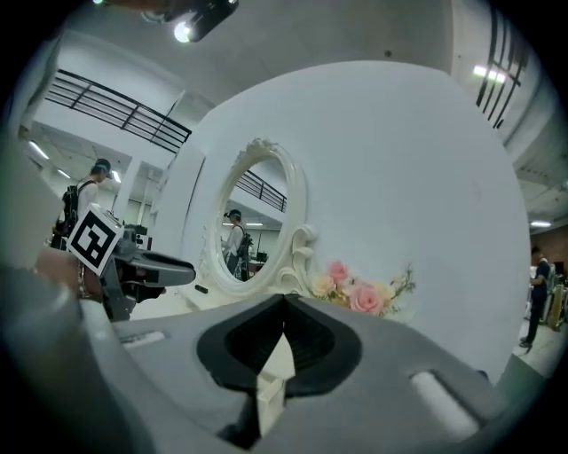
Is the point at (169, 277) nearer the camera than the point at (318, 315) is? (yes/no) no
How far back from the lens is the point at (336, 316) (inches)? 3
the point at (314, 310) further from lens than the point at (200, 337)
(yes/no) yes
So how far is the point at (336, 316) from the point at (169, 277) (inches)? 9
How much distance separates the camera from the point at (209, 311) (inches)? 3
